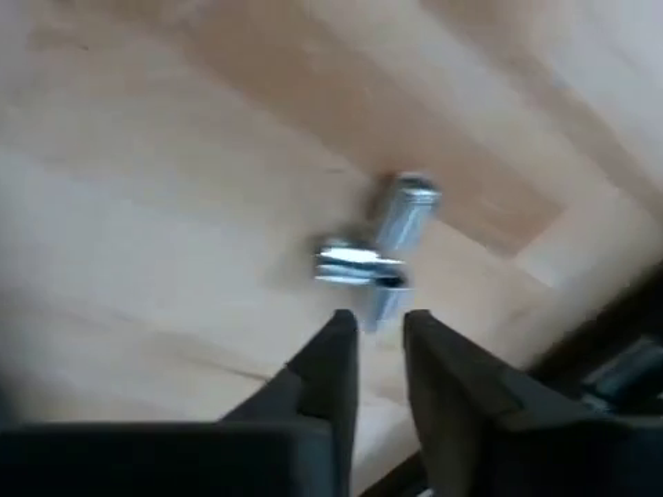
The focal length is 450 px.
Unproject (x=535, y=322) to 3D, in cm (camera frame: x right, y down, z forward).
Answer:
(8.8, 3.2, 19.0)

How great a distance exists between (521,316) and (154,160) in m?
0.153

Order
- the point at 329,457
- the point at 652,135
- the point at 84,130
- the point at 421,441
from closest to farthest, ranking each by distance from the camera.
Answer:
the point at 329,457
the point at 421,441
the point at 84,130
the point at 652,135

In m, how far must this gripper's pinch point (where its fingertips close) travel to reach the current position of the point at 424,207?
0.050

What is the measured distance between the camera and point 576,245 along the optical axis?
0.544ft

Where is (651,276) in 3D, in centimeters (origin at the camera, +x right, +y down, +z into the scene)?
(13.3, 1.2, 18.2)

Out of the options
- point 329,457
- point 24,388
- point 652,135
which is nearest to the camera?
point 329,457

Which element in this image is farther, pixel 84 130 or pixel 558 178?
pixel 558 178

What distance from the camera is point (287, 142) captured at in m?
0.127

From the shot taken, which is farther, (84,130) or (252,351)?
(252,351)

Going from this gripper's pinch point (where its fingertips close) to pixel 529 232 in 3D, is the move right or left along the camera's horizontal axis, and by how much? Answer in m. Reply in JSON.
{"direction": "right", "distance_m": 0.059}

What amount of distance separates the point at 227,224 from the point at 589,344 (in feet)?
0.546

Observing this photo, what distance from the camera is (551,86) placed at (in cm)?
12.7

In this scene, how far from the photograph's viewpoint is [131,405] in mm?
187

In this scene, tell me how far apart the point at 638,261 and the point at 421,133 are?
11.4 centimetres

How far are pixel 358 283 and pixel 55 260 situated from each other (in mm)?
99

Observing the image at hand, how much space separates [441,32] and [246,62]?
0.165 ft

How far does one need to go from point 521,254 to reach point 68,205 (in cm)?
15.2

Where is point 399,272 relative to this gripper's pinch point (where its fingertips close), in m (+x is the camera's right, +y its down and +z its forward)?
(0.012, -0.010, 0.052)

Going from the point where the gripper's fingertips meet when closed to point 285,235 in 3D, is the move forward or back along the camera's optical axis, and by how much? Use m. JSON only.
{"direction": "forward", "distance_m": 0.037}

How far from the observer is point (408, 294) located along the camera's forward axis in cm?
17.0

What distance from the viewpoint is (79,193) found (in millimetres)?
128

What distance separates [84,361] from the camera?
6.59 inches

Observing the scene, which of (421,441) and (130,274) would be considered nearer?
(421,441)

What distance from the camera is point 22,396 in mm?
173

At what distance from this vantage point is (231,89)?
11.6cm

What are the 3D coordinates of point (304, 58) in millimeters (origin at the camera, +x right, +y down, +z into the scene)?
(-7, -48, 114)
